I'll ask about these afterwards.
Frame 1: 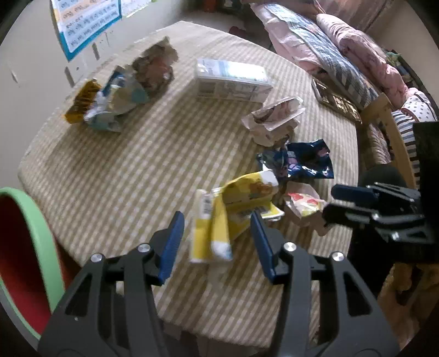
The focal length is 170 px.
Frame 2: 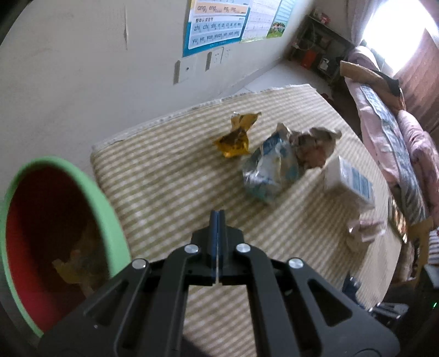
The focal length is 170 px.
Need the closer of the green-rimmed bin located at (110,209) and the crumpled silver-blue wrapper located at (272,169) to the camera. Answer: The green-rimmed bin.
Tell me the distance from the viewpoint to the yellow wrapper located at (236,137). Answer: 199 mm.
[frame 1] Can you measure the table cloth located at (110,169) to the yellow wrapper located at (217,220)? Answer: 136 mm.
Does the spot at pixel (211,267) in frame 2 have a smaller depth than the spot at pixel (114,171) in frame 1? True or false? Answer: True.
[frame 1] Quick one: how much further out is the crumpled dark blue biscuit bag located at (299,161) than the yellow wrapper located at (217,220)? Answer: 83 mm.
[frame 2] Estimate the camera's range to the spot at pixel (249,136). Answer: 240 mm.
